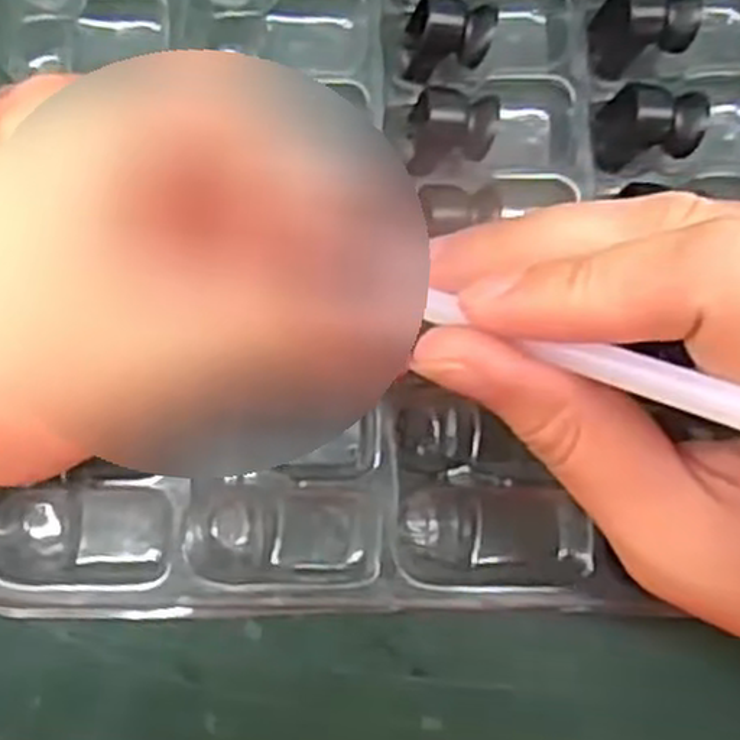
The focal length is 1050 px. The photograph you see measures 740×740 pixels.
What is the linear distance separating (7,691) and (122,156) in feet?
0.53

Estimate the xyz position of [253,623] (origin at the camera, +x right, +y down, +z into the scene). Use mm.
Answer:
(-31, 65, 274)

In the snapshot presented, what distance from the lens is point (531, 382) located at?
193mm

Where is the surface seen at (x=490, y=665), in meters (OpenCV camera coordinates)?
(0.032, 0.083, 0.311)

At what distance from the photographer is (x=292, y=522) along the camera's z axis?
0.26 m

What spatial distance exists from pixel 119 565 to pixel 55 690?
45mm

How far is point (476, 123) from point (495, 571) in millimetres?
108

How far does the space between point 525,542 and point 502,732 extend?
0.232 ft

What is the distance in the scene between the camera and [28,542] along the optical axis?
26.5 cm

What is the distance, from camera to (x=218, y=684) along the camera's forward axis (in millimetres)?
272

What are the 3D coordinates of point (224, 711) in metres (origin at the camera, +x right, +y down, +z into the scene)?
(-0.038, 0.087, 0.271)

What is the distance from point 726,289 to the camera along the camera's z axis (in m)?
0.17

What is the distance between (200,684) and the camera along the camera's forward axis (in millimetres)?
271

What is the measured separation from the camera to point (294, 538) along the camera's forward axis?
0.26 m

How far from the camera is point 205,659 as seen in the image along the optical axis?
27.2 centimetres

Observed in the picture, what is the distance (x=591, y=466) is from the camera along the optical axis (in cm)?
19.7
